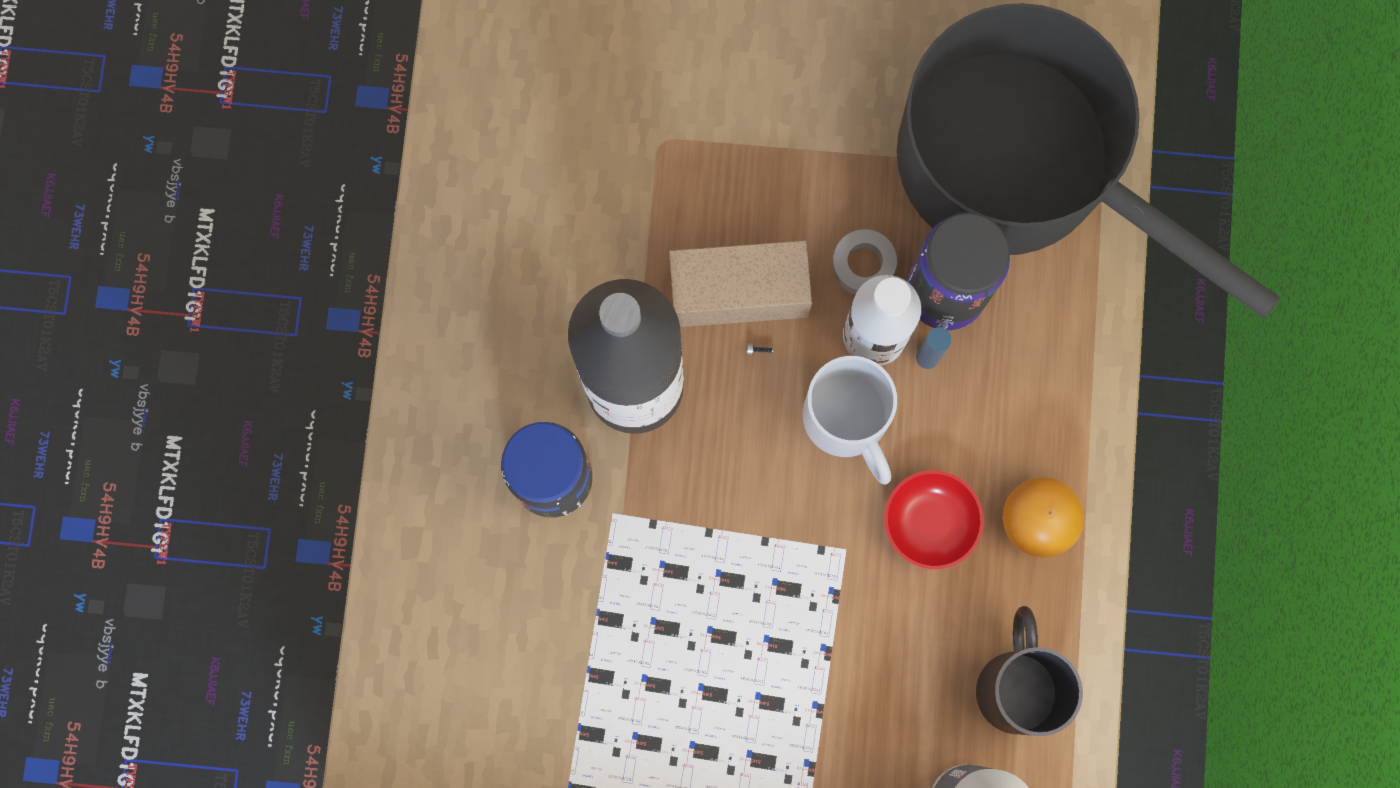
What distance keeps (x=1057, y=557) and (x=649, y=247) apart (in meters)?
0.460

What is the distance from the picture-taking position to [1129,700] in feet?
8.152

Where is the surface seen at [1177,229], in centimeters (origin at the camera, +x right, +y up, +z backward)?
(40.3, 13.9, -156.9)

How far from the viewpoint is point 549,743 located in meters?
1.622

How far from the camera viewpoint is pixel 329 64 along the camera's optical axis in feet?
8.647

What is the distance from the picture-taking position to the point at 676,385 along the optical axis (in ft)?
5.112

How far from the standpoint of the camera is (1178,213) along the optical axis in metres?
2.597

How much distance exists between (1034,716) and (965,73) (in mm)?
588

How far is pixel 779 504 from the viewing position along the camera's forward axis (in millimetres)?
1657

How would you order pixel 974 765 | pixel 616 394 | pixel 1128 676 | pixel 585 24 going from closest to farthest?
pixel 616 394 < pixel 974 765 < pixel 585 24 < pixel 1128 676

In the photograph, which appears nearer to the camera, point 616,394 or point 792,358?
point 616,394

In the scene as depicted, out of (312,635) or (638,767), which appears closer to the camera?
(638,767)

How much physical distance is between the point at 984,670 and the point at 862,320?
1.071 ft

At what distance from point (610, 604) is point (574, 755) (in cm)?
13.4

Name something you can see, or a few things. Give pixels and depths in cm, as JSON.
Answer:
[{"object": "jar", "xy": [547, 469], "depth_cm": 154.8}]

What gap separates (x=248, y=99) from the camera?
2627mm

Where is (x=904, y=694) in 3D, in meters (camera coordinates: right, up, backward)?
(0.179, -0.263, -1.628)

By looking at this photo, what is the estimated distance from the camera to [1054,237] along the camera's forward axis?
1658 mm
